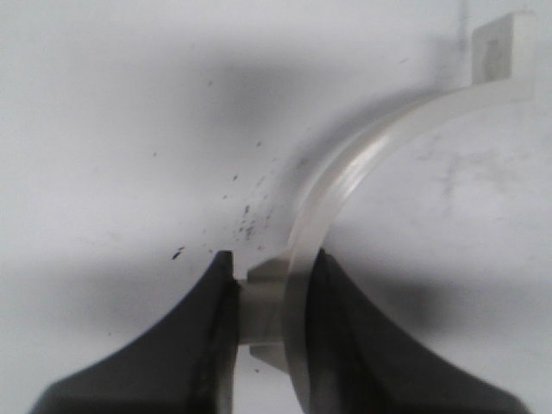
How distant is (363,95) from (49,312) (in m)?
0.131

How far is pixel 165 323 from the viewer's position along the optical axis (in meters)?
0.083

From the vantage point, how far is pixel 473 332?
157 millimetres

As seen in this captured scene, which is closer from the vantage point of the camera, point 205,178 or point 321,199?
point 321,199

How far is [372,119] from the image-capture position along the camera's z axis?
0.469 ft

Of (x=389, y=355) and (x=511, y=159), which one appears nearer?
(x=389, y=355)

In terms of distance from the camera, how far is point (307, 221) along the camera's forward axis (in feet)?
0.401

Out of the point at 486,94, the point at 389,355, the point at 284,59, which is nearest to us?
the point at 389,355

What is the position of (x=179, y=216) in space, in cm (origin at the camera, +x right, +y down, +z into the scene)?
(-3.3, 1.0, 14.5)

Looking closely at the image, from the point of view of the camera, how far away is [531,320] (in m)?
0.157

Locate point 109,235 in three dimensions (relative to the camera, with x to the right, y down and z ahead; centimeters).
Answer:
(-5.7, 1.6, 14.5)

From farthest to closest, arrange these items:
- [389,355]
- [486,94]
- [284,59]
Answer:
[284,59]
[486,94]
[389,355]

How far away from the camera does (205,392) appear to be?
0.066 meters

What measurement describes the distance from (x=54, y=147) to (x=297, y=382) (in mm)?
107

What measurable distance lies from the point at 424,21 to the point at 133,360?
129 millimetres

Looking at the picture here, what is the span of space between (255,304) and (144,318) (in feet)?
0.168

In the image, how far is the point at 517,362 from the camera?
0.159m

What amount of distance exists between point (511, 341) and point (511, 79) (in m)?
0.098

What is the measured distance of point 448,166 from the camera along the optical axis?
0.147m

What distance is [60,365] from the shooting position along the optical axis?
0.496ft

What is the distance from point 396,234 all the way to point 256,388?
76 millimetres

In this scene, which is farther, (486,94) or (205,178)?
(205,178)

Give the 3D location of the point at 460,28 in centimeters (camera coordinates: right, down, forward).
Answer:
(6.0, -5.2, 13.9)
